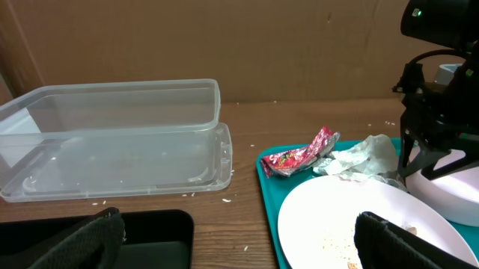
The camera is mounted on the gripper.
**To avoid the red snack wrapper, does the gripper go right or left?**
Left.

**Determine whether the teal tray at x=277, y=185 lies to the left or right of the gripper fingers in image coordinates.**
Right.

